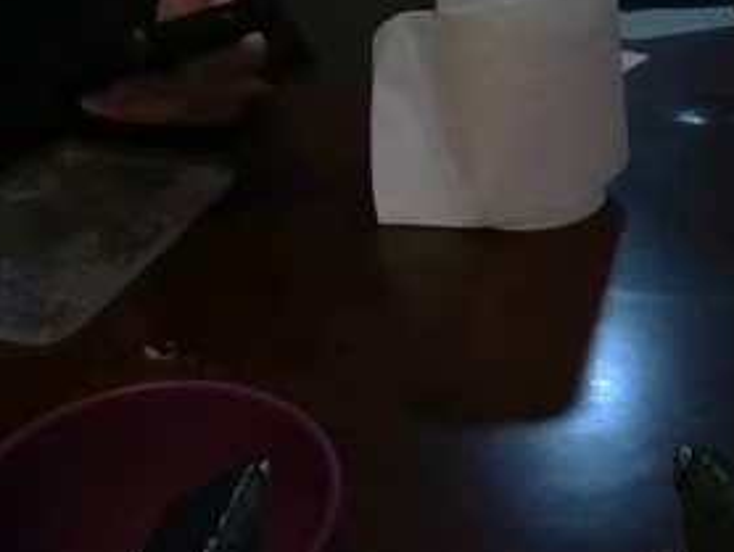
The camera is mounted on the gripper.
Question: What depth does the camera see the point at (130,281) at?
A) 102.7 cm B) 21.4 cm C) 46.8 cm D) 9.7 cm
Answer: C

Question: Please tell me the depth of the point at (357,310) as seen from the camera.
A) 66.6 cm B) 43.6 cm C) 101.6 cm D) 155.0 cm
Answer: B

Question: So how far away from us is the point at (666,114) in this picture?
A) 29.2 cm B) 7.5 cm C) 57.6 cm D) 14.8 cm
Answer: C

